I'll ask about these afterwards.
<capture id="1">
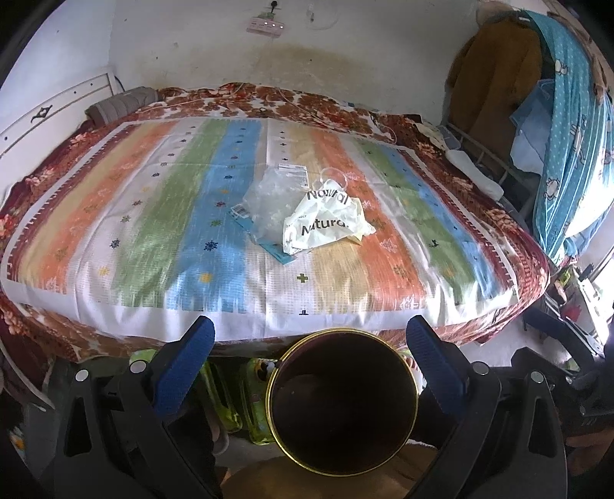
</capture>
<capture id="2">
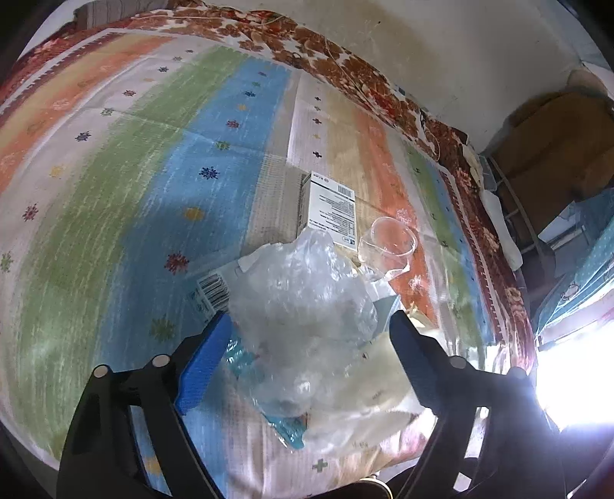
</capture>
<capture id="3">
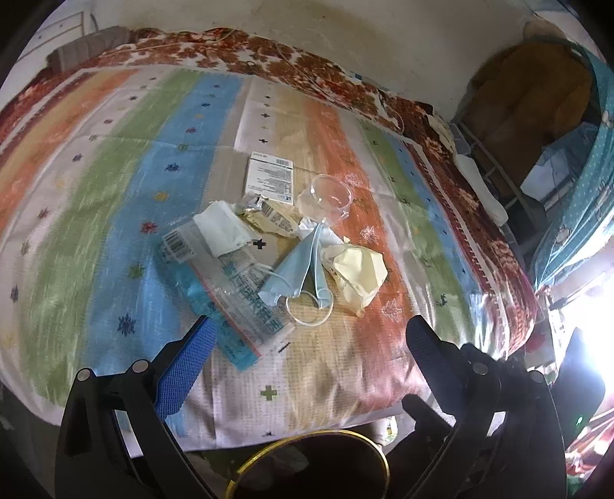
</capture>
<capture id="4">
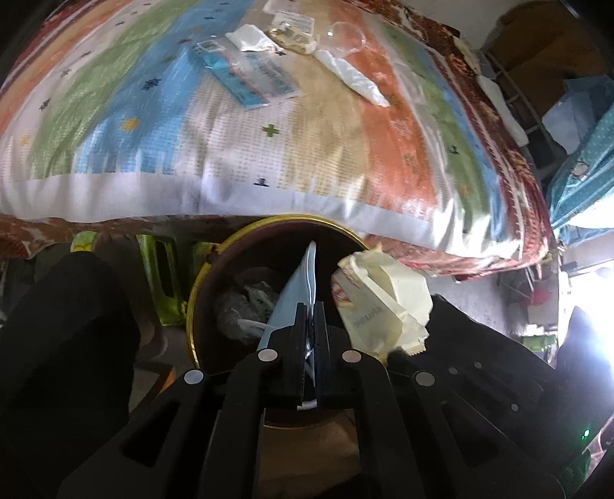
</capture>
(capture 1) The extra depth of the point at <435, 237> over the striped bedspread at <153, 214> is one hundred fifty-eight millimetres.
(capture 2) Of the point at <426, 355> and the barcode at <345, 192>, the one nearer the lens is the point at <426, 355>.
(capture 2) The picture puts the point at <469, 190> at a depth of eight hundred seventy-six millimetres.
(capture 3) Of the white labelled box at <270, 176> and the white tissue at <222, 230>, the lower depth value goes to the white tissue.
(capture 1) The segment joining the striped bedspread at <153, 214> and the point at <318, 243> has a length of three hundred twenty-one millimetres.
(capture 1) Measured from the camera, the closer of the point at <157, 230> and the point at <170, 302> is the point at <170, 302>.
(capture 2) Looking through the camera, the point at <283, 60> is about five hundred fourteen millimetres away.
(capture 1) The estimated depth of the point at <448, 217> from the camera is six hundred twenty-nine millimetres.
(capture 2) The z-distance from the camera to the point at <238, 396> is one hundred fifty-eight millimetres.
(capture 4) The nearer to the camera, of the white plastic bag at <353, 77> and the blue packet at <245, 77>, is the blue packet.
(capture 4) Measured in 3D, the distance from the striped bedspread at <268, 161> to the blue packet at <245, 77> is one hundred twenty-three millimetres.
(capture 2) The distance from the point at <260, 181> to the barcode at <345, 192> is one hundred thirteen millimetres.
